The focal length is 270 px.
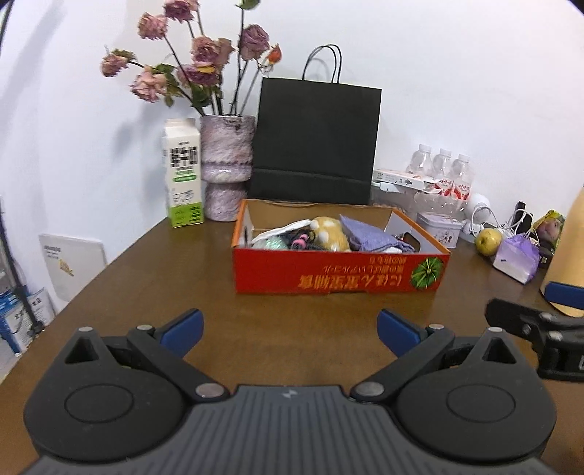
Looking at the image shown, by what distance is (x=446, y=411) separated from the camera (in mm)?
46

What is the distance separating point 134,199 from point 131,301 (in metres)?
0.515

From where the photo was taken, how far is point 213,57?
15.09 inches

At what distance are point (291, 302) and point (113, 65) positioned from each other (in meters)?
0.596

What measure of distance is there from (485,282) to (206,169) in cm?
62.5

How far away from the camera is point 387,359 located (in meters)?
0.270

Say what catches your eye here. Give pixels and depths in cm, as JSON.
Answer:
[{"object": "red cardboard box", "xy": [339, 279], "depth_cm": 36.8}, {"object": "yellow plush toy", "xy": [330, 232], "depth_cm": 45.8}, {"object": "purple cloth", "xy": [372, 235], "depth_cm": 43.2}, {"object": "milk carton", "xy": [182, 175], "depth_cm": 52.5}, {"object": "black paper bag", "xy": [315, 143], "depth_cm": 53.2}]

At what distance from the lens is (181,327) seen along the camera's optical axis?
0.111 meters

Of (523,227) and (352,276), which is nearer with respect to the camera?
(352,276)

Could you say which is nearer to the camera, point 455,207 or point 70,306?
point 70,306

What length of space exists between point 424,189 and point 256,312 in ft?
1.373

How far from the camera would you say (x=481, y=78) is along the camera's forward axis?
0.510 metres

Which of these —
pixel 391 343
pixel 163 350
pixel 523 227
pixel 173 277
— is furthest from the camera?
pixel 523 227

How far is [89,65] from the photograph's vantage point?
539 millimetres

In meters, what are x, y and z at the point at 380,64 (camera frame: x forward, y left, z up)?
(0.539, -0.223, 0.443)

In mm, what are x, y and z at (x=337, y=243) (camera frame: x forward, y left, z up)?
(443, -76, 0)

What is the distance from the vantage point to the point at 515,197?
2.087 feet

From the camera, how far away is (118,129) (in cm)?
63.3
